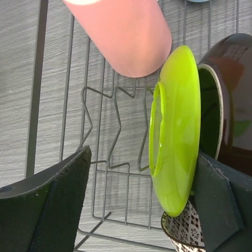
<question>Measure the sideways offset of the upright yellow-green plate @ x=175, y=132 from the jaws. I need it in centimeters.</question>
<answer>right 2.1</answer>
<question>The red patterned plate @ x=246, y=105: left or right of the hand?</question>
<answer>right</answer>
